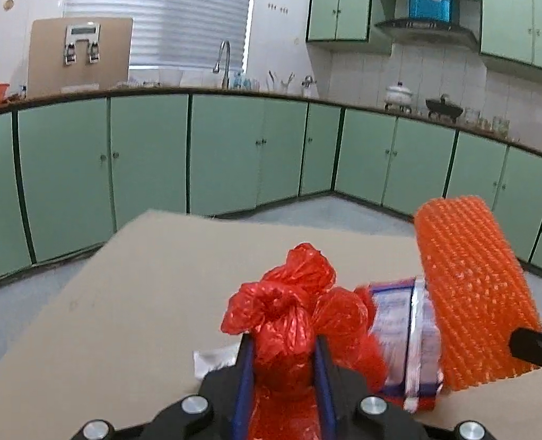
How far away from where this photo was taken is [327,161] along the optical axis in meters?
2.55

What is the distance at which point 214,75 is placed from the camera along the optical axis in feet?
6.10

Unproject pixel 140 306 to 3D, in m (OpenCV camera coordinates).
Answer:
(-0.132, 0.083, 0.299)

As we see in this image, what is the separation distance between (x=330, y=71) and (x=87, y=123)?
250.6 centimetres

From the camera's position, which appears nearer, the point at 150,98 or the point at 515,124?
the point at 150,98

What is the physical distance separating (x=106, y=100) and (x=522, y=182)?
91.53 inches

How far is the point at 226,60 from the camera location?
211.5 centimetres

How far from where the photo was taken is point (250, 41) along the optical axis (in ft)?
7.52

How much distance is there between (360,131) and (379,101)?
61.6 centimetres

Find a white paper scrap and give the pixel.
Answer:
(213, 361)

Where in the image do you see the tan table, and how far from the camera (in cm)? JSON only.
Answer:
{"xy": [97, 322], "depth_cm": 27.0}

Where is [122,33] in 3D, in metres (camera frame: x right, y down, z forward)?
(-0.761, -0.990, 1.355)

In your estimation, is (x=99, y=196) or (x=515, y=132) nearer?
(x=99, y=196)

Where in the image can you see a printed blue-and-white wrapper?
[404,337]

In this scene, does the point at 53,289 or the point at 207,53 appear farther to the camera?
the point at 207,53

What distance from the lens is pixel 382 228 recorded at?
2.07m

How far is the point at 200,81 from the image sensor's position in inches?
68.60

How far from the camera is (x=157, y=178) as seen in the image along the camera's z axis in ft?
5.14

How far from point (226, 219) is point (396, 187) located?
4.112ft

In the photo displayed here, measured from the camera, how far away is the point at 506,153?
5.390 feet

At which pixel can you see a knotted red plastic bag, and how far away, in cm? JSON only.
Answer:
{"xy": [282, 311], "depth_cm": 10.3}
